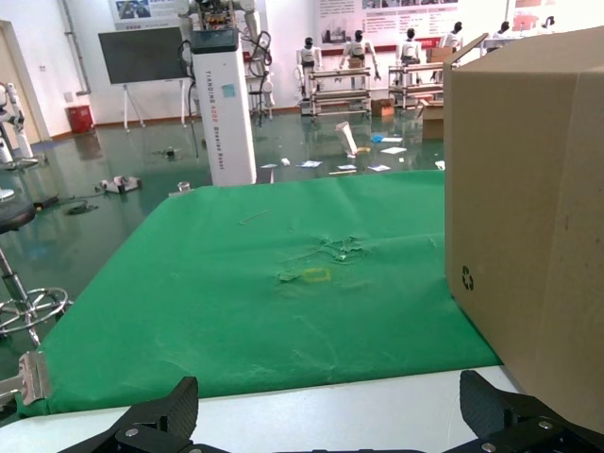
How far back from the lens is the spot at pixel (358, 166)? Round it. It's roughly 136 in from the lens.
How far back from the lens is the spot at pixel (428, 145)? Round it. It's roughly 150 in from the lens.
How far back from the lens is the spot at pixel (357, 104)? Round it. It's roughly 226 in from the lens.
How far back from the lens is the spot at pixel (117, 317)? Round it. It's roughly 18 in from the lens.
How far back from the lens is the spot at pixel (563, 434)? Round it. It's roughly 4 in from the lens.
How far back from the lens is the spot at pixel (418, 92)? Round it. It's roughly 216 in from the lens.
